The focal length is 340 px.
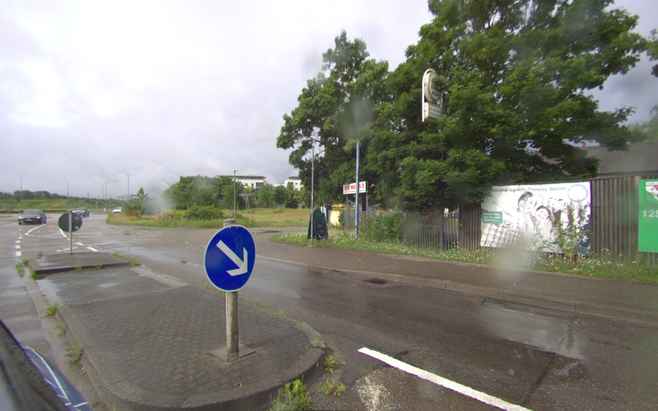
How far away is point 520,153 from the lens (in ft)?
32.1

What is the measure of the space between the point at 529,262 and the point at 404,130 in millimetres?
5484

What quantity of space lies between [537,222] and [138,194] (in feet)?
247

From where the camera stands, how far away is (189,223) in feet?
104

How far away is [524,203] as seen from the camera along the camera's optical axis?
895 cm

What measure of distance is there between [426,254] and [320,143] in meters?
12.0

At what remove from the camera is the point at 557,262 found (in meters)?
7.27

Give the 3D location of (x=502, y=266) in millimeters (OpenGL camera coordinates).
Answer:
(3994, -1343, -7643)

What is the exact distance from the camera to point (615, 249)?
680 centimetres

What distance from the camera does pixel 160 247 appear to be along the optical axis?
14047 millimetres

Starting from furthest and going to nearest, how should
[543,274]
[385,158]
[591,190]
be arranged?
[385,158], [591,190], [543,274]

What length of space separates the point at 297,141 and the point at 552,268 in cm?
1434

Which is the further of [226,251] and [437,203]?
[226,251]

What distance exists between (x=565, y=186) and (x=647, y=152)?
31674 mm

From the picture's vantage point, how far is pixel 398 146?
1077 cm

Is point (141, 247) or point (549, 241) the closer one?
point (549, 241)

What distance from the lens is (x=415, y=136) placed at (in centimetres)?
1063

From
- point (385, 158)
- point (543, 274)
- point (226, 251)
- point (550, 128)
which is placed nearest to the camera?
point (543, 274)

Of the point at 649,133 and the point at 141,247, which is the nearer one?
the point at 649,133

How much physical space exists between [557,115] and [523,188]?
186 centimetres

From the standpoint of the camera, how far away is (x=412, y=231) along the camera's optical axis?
1291cm

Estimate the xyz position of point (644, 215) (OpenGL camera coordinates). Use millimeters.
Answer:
(6727, -224, -7185)

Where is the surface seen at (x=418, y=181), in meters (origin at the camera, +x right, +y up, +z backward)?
(2.58, 0.61, -9.27)
